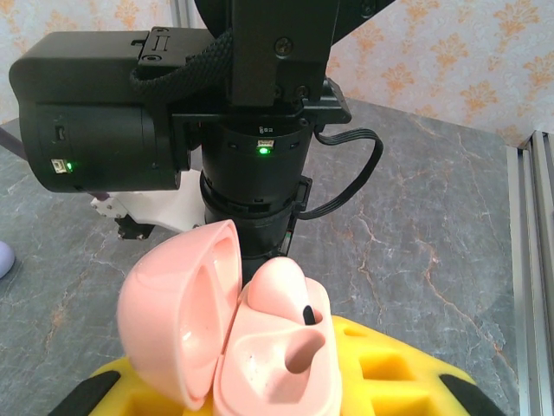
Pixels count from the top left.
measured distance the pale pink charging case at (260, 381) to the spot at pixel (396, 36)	26.2 in
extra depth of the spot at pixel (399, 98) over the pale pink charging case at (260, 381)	23.3 in
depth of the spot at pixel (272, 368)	2.4 in
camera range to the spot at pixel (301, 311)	2.7 in
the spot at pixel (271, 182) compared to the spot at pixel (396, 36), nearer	The spot at pixel (271, 182)
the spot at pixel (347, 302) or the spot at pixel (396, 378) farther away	The spot at pixel (347, 302)
